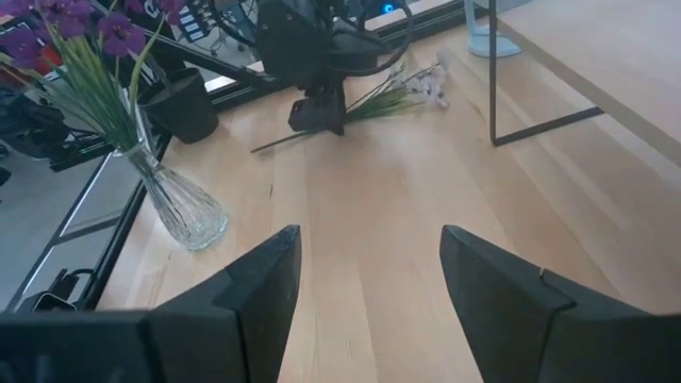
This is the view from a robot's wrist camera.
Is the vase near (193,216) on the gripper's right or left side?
left
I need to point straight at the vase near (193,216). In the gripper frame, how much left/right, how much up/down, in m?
left by 0.198 / down by 0.130
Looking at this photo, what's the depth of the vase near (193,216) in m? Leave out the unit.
0.433
